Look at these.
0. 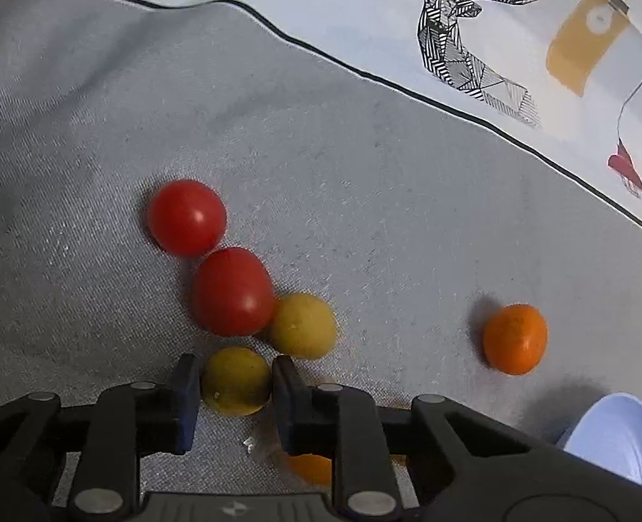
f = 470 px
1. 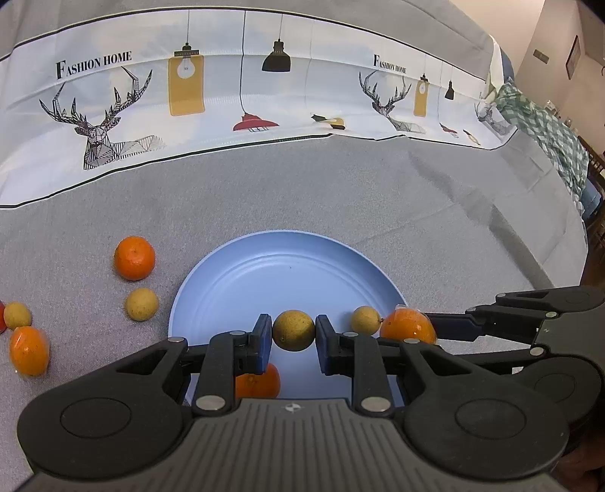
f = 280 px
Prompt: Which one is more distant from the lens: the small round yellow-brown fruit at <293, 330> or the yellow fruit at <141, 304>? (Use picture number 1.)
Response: The yellow fruit

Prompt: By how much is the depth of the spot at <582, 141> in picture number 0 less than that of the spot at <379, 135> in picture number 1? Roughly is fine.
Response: 0.13m

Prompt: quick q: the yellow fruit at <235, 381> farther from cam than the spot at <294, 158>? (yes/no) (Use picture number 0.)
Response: No

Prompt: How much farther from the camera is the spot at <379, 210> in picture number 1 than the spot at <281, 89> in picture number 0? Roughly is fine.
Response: 0.13m

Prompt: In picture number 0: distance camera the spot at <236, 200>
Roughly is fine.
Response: 0.21m

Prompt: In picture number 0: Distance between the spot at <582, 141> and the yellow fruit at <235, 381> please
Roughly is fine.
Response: 0.41m

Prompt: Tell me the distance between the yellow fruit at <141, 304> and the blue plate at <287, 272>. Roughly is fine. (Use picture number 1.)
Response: 0.13m

